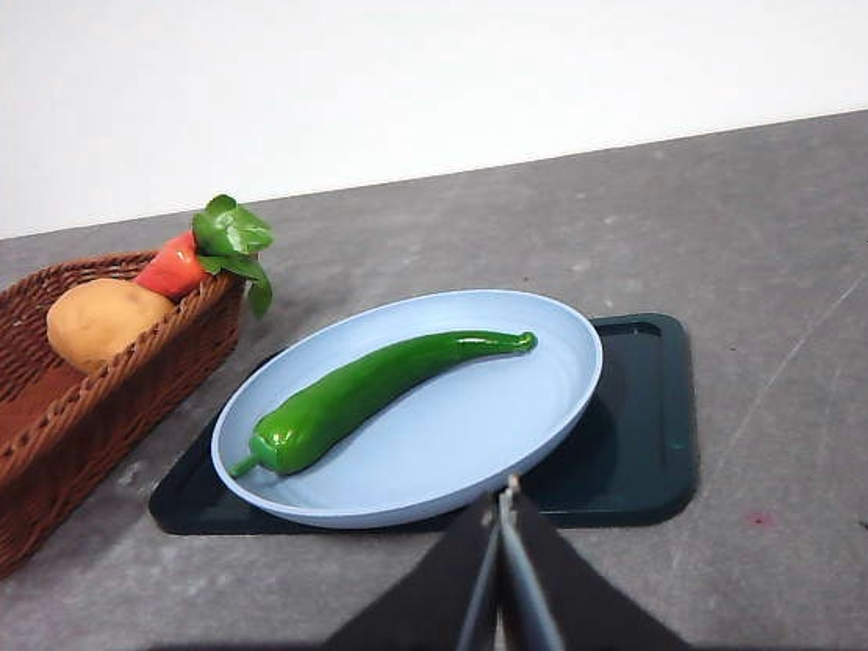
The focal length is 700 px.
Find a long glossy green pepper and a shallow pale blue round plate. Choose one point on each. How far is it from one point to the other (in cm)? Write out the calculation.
Long glossy green pepper: pixel (379, 388), depth ≈ 37.8 cm
Shallow pale blue round plate: pixel (543, 368), depth ≈ 39.2 cm
Difference in the image plane ≈ 9.0 cm
Depth difference = 39.2 - 37.8 = 1.4 cm
Total distance = √(difference in the image plane² + depth difference²) = √(9.0² + 1.4²) = 9.1 cm
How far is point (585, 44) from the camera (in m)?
0.66
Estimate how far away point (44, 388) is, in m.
0.48
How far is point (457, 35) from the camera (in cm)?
66.7
